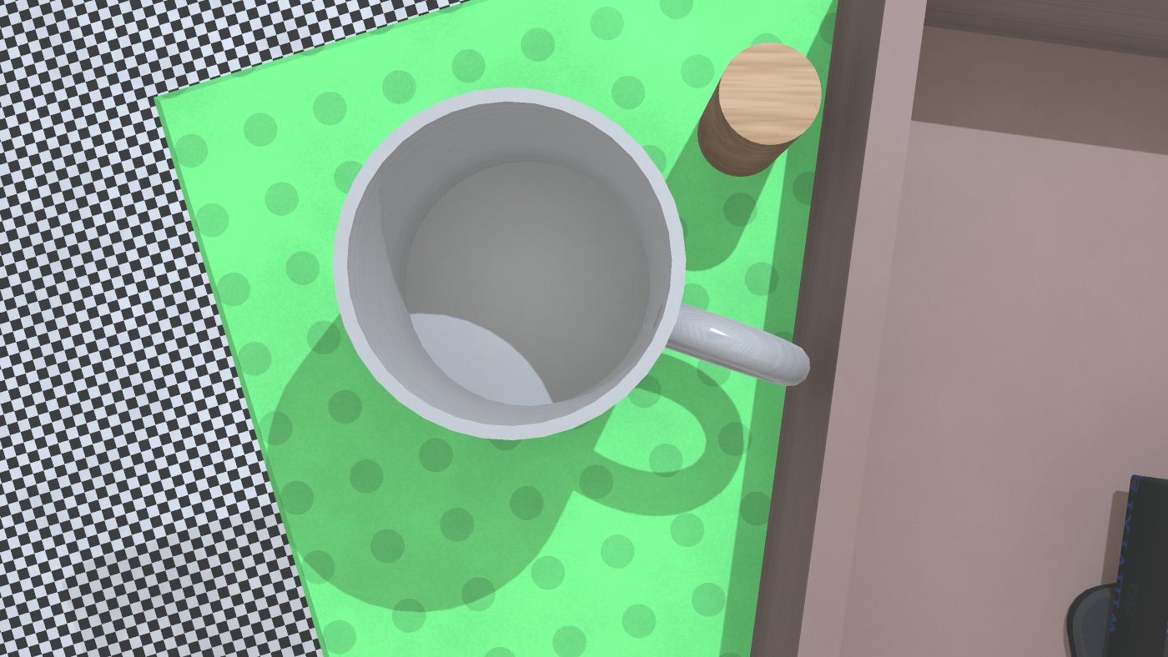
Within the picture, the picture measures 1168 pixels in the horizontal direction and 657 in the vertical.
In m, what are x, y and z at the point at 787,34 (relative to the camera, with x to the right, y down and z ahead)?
(0.058, -0.084, 0.404)

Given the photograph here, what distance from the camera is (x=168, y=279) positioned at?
1.162 meters

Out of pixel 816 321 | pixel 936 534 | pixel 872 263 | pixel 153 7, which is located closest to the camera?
pixel 872 263

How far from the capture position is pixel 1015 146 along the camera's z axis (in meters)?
0.401

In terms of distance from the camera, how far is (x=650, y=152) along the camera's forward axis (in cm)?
40.4

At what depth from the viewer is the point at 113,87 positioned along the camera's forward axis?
1164 millimetres

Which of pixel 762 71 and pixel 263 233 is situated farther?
pixel 263 233

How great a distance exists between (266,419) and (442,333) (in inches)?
2.20

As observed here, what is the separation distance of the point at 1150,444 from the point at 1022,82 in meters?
0.108

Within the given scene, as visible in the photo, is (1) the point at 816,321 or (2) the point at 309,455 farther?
(2) the point at 309,455

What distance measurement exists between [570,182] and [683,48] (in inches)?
1.98

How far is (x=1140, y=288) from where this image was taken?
40.0 centimetres

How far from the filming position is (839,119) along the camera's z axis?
1.221 feet

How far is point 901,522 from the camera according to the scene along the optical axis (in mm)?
399

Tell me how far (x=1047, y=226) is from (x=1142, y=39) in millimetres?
56

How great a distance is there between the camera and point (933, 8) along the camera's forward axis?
0.382m

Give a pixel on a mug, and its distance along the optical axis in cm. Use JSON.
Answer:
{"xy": [523, 268], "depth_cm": 39.9}

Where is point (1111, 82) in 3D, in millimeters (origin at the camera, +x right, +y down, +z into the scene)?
(149, -69, 401)
